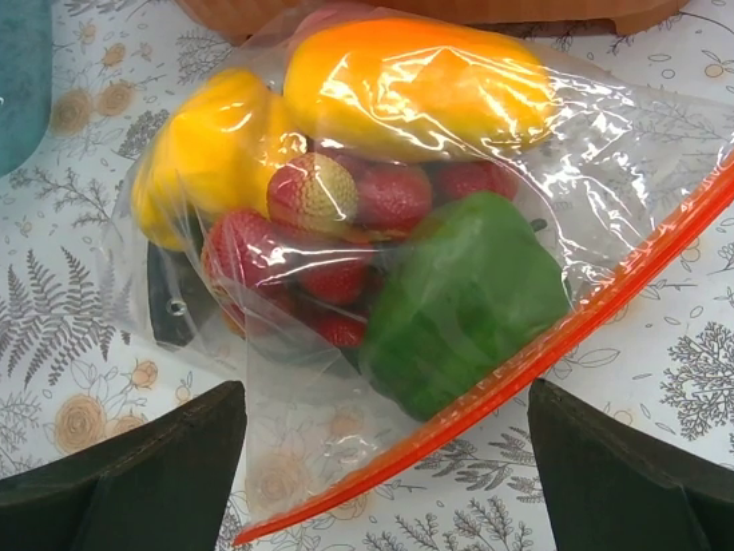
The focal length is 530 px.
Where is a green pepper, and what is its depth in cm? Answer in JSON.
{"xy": [475, 288], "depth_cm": 19.0}
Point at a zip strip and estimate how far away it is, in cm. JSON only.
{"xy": [727, 183], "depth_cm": 18.2}
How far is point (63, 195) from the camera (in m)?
0.381
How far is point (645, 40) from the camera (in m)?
0.292
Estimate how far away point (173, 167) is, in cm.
21.4
